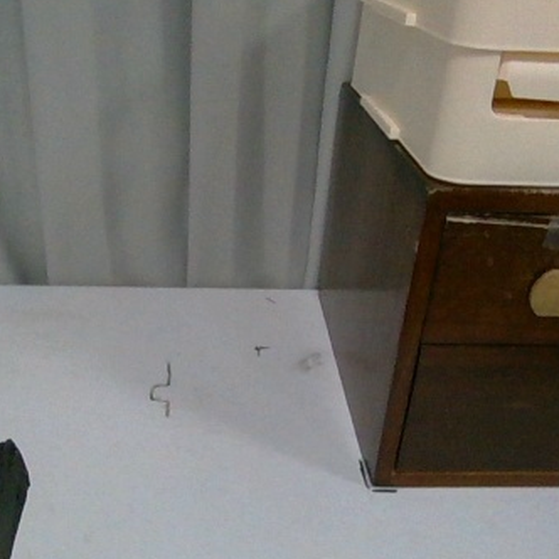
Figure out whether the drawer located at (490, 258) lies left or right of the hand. right
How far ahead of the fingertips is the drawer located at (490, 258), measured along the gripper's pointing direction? approximately 0.253 metres
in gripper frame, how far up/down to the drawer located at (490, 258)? 0.089 metres down
